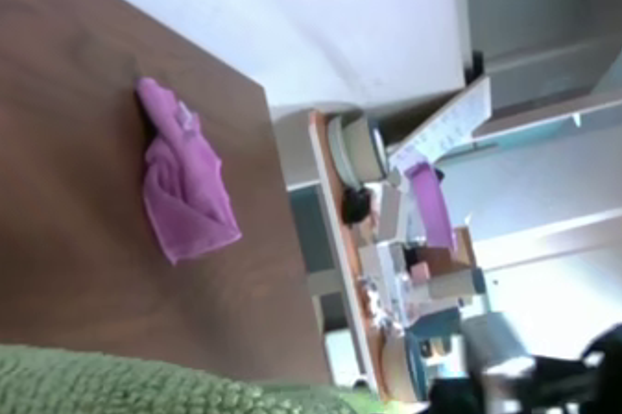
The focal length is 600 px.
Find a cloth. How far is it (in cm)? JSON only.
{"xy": [185, 196], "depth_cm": 61.6}
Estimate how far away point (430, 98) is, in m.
1.65
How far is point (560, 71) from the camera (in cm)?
200.9
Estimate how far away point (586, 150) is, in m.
3.53
